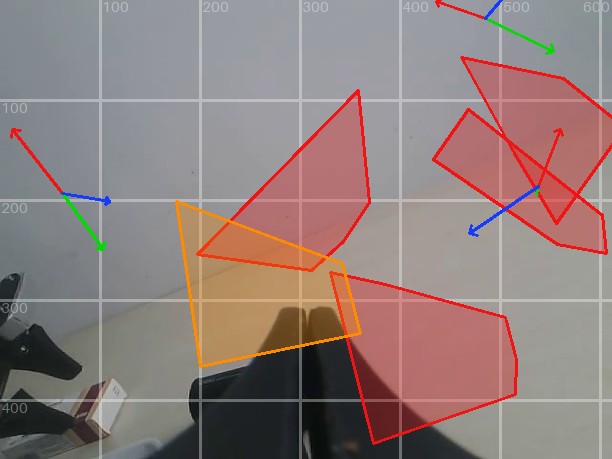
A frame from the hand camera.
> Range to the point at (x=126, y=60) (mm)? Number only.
598
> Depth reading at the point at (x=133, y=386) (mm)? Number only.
573
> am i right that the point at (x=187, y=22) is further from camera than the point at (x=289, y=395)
yes
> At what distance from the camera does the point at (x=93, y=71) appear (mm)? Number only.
603
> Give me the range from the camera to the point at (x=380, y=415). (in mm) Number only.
72
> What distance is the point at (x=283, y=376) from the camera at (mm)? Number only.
83
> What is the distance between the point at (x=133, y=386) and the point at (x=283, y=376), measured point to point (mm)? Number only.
561
